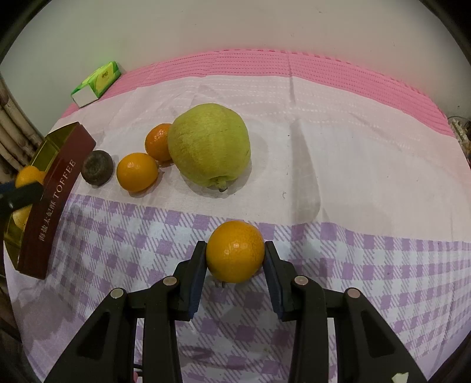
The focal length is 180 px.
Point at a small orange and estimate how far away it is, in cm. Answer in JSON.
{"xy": [156, 145], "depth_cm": 15.1}
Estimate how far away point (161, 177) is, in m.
0.17
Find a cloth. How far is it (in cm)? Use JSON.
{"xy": [355, 180], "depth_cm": 14.5}
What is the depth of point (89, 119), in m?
0.27
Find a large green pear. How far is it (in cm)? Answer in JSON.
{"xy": [208, 141], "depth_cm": 11.3}
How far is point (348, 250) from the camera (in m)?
0.11
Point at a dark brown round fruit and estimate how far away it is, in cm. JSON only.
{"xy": [99, 166], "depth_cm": 16.1}
